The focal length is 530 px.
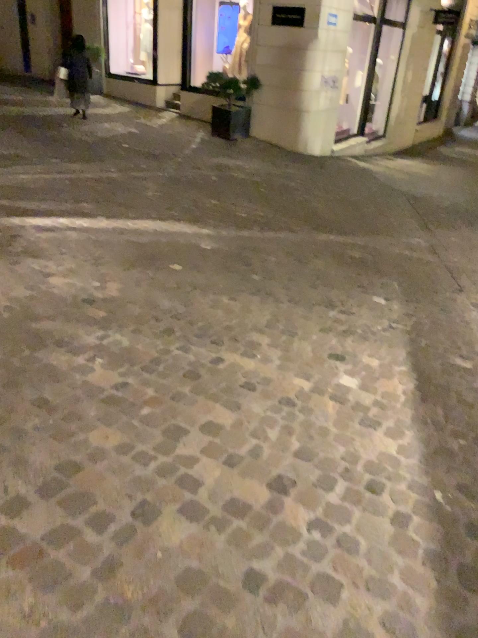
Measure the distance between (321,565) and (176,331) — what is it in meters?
1.63

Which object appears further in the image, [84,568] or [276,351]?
[276,351]

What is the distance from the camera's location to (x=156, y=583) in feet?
4.81

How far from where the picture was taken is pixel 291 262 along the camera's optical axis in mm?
4512

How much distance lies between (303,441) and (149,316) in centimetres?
132

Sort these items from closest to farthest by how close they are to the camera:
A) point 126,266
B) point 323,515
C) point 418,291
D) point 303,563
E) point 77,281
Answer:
point 303,563 < point 323,515 < point 77,281 < point 126,266 < point 418,291

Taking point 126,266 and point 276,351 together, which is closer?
point 276,351

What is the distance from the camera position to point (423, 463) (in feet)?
7.02

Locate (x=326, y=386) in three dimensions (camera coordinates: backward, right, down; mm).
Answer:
(-2633, 437, 368)

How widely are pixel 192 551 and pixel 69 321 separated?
5.54ft

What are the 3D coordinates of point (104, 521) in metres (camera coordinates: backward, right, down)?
(-1.65, -0.42, 0.65)

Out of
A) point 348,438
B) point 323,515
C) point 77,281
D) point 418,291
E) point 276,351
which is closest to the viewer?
point 323,515

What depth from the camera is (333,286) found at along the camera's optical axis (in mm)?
4090

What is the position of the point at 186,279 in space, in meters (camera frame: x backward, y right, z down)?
(-3.76, -0.36, -0.23)

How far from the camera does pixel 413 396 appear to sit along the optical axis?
265 cm

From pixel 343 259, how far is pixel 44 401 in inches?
128

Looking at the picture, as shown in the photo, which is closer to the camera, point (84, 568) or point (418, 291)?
point (84, 568)

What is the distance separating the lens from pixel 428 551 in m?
1.71

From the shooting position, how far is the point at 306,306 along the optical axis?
3619 millimetres

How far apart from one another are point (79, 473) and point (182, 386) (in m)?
0.71

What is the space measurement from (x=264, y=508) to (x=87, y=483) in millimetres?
603

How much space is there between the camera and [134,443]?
203 centimetres

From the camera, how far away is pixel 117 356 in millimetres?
2627
